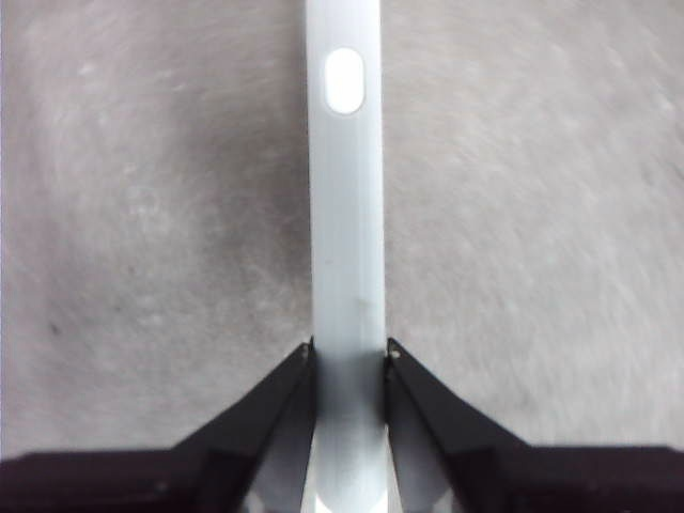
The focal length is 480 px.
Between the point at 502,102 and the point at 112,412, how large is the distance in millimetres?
271

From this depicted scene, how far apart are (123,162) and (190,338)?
96 mm

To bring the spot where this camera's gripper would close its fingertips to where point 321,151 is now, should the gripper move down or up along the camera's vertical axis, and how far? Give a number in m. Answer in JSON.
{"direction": "up", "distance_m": 0.055}

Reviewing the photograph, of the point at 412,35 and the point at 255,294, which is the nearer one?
the point at 255,294

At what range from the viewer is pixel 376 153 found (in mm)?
114

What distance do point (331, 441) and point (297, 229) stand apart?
15.5 cm

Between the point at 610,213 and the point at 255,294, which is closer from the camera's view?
the point at 255,294

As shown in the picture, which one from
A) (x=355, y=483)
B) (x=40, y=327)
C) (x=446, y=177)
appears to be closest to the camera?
(x=355, y=483)

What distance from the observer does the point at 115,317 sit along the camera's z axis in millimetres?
232

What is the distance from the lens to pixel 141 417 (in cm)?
22.5

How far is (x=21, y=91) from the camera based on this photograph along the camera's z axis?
24.8 cm

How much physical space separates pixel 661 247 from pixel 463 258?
12.6cm

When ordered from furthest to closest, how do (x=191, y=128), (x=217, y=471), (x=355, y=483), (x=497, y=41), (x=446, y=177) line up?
(x=497, y=41) → (x=446, y=177) → (x=191, y=128) → (x=355, y=483) → (x=217, y=471)

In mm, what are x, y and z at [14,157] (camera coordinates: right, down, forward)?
(-165, -49, 240)

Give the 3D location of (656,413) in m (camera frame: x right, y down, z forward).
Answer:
(0.171, 0.087, 0.272)

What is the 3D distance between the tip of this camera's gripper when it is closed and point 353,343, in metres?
0.012

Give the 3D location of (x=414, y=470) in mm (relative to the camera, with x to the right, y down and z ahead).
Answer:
(13, 42, 97)

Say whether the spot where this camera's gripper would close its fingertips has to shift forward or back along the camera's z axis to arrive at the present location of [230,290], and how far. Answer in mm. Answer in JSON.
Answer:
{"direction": "forward", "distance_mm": 121}

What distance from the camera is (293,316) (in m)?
0.247

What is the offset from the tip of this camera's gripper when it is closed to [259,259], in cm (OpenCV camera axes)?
(-4.8, -2.9, 12.7)

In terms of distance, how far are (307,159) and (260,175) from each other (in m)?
0.027

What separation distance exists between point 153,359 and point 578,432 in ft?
0.730

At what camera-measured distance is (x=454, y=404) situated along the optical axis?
0.093 meters

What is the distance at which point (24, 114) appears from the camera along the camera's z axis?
0.804 ft

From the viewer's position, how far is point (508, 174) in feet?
0.942

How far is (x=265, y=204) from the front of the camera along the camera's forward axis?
25.7 centimetres

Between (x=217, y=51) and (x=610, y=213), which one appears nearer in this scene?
(x=217, y=51)
